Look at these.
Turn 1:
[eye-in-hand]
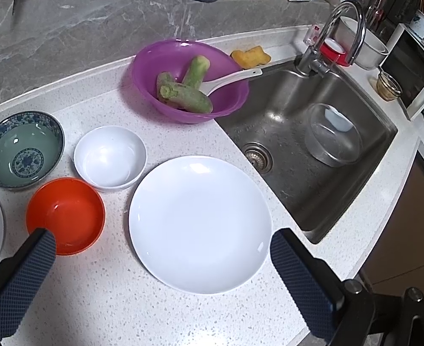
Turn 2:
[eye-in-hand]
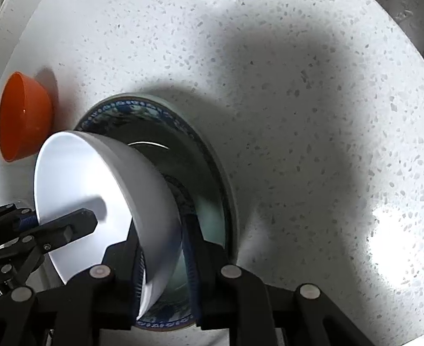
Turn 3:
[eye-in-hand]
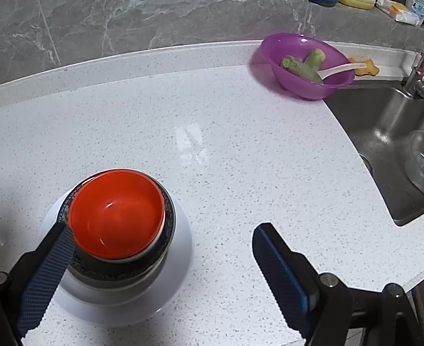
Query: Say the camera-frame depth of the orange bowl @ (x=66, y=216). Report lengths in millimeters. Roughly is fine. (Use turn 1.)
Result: About 326 mm.
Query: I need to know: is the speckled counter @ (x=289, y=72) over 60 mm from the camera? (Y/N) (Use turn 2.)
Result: Y.
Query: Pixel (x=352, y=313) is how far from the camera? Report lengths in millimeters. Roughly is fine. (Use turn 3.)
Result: About 64 mm.
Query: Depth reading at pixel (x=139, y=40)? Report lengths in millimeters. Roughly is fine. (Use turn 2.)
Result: About 192 mm.
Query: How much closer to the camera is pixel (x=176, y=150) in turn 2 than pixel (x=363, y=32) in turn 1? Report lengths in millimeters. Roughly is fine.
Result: 300 mm.
